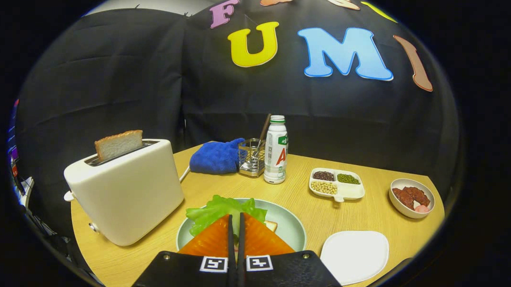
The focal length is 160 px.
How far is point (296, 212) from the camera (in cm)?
29.1
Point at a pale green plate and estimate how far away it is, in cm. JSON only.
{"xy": [290, 224], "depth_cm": 23.8}
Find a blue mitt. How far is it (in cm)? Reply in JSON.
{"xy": [216, 157], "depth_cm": 49.1}
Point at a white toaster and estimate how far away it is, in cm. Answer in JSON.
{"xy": [128, 195], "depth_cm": 19.2}
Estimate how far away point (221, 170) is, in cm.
47.9
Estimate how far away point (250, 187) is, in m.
0.411
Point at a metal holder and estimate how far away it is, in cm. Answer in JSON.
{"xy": [252, 156], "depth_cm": 45.4}
